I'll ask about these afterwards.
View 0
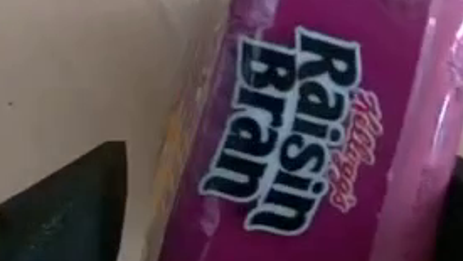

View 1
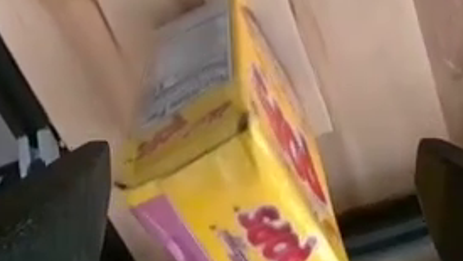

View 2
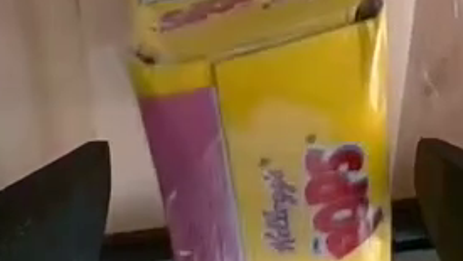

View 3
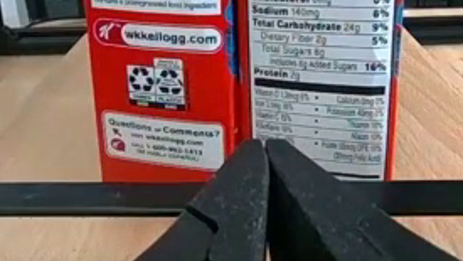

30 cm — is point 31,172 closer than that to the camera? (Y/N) N.
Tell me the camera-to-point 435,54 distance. 72.3 cm.
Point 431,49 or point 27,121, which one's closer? Point 27,121.
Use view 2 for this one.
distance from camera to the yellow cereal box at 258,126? 9.0 cm.
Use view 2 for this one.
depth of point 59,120 22.0 cm.
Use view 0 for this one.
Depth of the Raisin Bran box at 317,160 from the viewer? 8.4 cm.
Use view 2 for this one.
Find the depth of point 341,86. 9.0 cm.
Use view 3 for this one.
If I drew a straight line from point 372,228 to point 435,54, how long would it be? 70.8 cm.
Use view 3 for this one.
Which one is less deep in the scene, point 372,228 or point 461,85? Point 372,228.
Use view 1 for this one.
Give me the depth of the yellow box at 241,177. 14.1 cm.
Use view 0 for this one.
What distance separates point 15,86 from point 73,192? 12.6 cm.
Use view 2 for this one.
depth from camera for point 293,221 10.0 cm.
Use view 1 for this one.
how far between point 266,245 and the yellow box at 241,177 2.2 cm.
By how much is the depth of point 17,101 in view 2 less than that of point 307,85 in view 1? 5.1 cm.
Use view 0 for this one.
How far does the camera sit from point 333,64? 8.3 cm.
